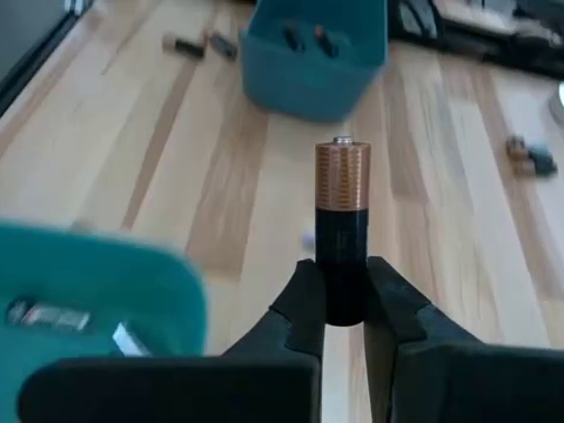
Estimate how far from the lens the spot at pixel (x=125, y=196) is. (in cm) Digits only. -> 31.6
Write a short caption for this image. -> A robot-style gripper holds up a battery over a wooden work surface.
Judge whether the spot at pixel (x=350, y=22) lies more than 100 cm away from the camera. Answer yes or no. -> no
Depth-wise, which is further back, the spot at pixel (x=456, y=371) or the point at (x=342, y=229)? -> point at (x=342, y=229)
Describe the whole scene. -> Two black gripper fingers hold a battery with a copper-coloured top and a black lower part. Behind it is a striped light-wood surface with two teal bins that have small objects inside, and more small objects lie loose on the wood. The background is blurred, with dark items along the far edge.
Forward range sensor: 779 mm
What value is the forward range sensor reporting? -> The forward range sensor reports 779 mm.
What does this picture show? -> A black gripper holds a copper-and-black battery upright above a wooden surface with teal bins and other small items on it.
